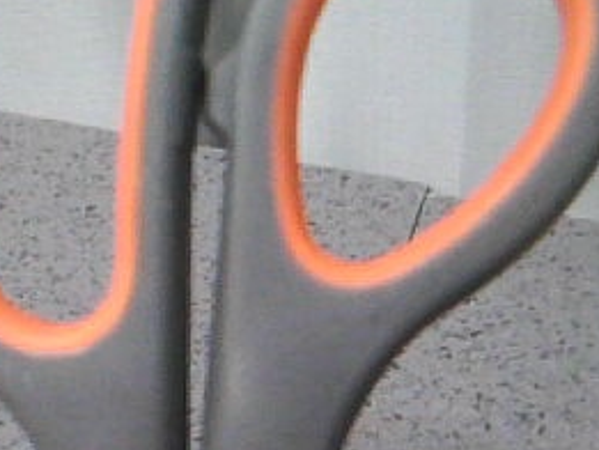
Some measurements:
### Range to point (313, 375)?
~11.8 centimetres.

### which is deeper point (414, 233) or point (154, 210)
Point (414, 233).

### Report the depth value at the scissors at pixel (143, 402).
~11.8 centimetres.

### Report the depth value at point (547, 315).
~33.6 centimetres.

